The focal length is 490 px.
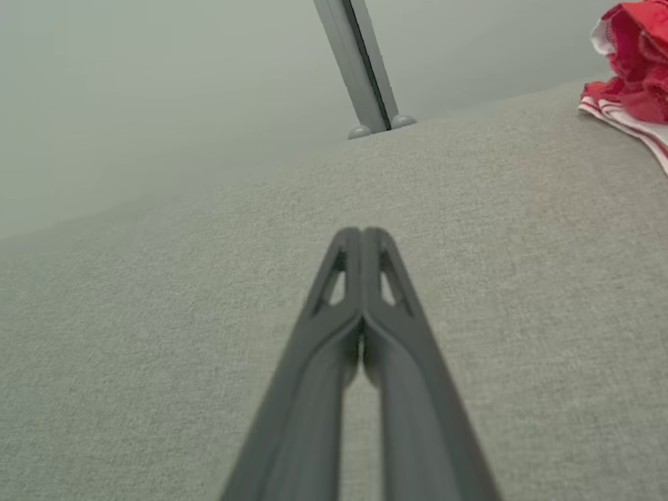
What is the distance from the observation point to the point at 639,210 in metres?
0.250

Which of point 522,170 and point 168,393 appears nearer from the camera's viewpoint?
point 168,393

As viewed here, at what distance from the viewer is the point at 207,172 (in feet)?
2.789

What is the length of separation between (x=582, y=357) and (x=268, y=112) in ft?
2.124

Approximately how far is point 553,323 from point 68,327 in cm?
32.5

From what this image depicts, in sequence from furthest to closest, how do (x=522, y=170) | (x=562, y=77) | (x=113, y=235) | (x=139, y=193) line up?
(x=139, y=193) → (x=562, y=77) → (x=113, y=235) → (x=522, y=170)

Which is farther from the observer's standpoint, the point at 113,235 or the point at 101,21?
the point at 101,21

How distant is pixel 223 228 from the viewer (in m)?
0.395

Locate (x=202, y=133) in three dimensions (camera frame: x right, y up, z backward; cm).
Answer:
(-21.5, 19.5, -80.1)

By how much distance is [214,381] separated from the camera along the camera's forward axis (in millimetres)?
269

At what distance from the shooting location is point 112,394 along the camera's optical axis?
29.2 cm

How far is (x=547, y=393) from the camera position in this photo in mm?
199

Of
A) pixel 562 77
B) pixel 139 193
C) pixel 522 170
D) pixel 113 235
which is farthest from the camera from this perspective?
pixel 139 193

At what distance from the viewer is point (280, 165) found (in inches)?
18.69

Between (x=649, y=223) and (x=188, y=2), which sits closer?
(x=649, y=223)

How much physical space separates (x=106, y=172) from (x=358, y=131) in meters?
0.469

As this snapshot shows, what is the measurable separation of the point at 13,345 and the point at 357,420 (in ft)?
0.951

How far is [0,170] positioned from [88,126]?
0.236 metres

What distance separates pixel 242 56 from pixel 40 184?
1.645ft

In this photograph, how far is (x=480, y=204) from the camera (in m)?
0.300

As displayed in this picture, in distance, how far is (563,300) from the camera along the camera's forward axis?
227 mm

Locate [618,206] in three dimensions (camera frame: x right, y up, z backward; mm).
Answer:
(158, 24, -257)

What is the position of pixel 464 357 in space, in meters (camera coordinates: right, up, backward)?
(0.060, -0.049, -0.224)
